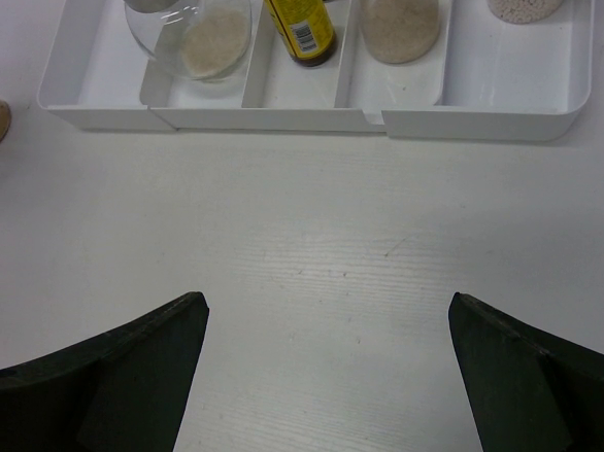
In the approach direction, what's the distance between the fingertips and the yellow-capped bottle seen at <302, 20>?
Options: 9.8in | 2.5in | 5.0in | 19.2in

9.8in

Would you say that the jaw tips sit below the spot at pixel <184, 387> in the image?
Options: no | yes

no

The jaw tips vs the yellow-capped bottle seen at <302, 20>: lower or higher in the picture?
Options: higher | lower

lower

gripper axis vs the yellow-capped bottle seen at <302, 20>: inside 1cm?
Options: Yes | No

No

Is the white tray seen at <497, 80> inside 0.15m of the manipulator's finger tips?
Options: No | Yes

No

